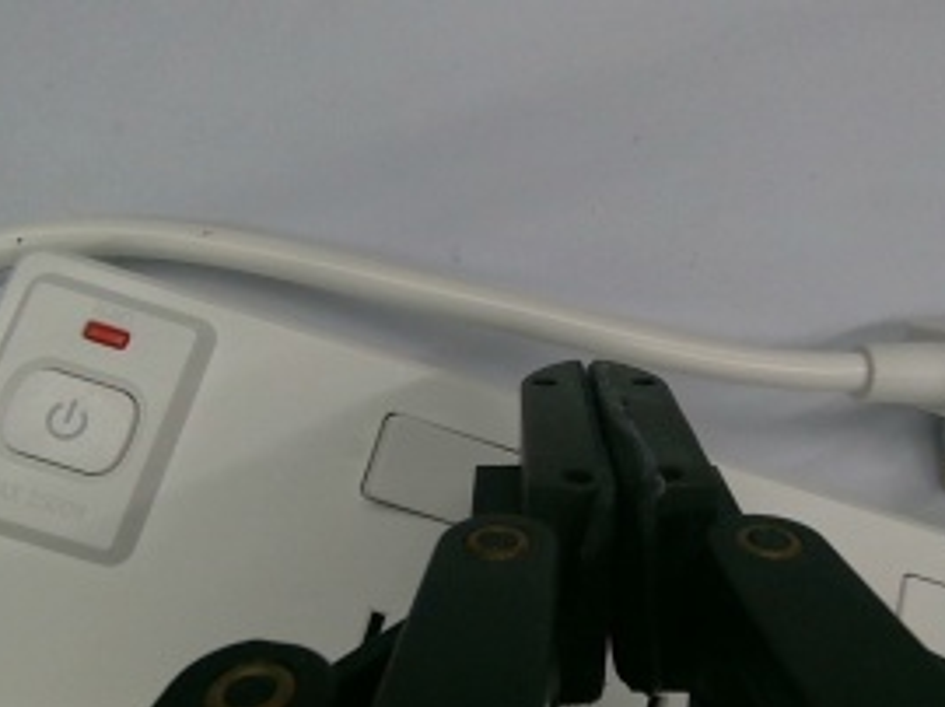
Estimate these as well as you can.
In a list sorted by increasing x-coordinate, would an object exactly at the image centre come after or before the switch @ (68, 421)?
After.
Measuring sideways from the power strip, which edge of the frame, right or left, could a ruler reach in the shortest distance?
Left.
Counting pixel columns from the left edge, does the switch come before the middle column?
Yes.
Which direction, left or right, would a camera pan that heads away from the power strip?
Right.
